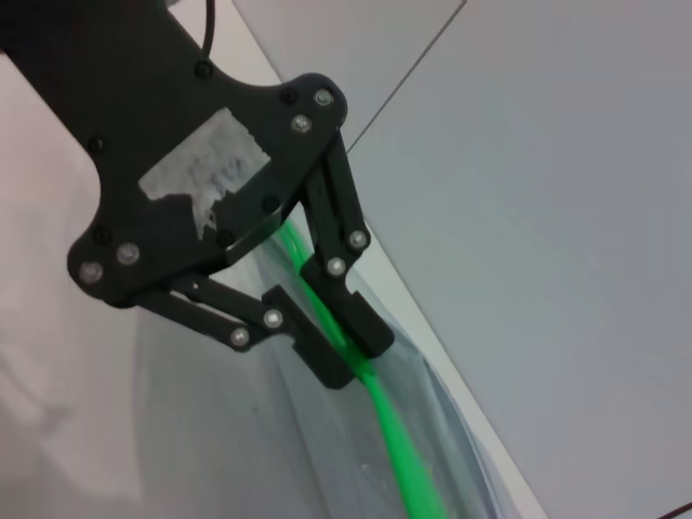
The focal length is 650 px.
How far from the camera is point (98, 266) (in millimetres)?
168

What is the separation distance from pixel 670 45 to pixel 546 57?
0.087 metres

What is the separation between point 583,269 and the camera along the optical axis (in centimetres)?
47.1

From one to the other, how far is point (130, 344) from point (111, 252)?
22.2 cm

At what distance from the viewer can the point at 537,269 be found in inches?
19.61

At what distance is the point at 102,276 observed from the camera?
0.552 ft

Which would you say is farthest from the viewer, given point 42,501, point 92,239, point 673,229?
point 673,229

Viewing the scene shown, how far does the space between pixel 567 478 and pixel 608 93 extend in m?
0.281

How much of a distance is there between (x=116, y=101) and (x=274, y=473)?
10.27 inches

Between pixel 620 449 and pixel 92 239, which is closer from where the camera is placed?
pixel 92 239

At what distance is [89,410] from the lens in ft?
1.114

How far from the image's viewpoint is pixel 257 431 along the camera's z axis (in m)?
0.387

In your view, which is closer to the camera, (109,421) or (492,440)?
(109,421)

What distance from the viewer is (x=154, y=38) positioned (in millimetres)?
176

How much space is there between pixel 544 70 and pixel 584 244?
0.129 meters

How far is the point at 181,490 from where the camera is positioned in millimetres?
338

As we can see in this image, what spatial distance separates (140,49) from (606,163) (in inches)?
14.17

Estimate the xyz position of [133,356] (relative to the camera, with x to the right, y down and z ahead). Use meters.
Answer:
(-0.124, 0.054, 0.372)

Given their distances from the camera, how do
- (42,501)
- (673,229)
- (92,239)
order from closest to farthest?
1. (92,239)
2. (42,501)
3. (673,229)

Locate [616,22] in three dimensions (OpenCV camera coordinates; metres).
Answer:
(0.173, -0.157, 0.434)

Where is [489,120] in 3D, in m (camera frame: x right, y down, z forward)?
(0.107, -0.111, 0.517)

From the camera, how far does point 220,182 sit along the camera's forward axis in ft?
0.583

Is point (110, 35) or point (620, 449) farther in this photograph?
point (620, 449)
